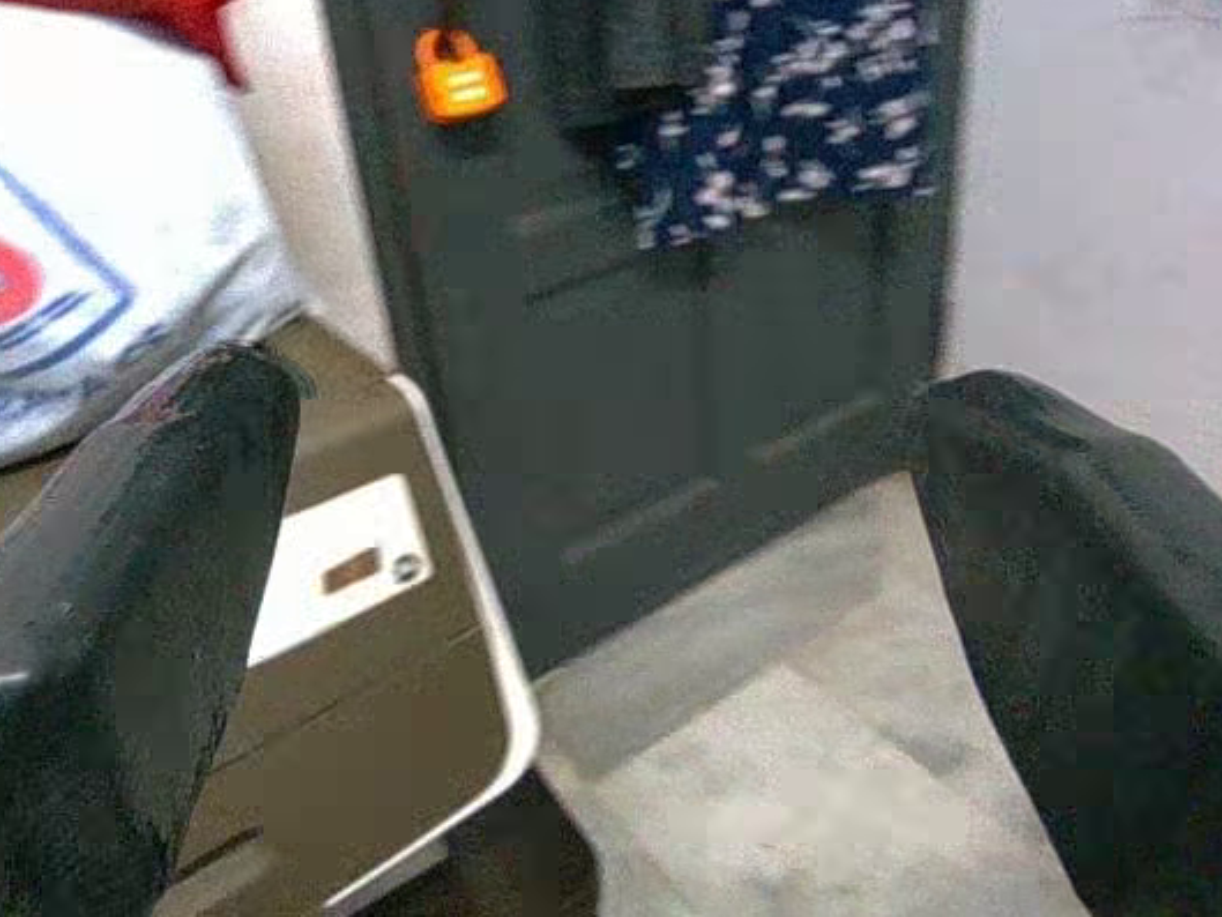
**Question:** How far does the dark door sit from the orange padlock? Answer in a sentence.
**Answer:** The 3D distance between the orange padlock and the dark door comes to 39 cm.

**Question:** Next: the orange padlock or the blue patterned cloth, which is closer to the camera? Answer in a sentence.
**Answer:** From the camera's viewpoint, the closer of the orange padlock and the blue patterned cloth is the orange padlock.

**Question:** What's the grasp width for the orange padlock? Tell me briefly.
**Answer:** Edge to edge, the orange padlock spans 8 cm.

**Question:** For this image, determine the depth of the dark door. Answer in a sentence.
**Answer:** The camera sees the dark door at a depth of 105 cm.

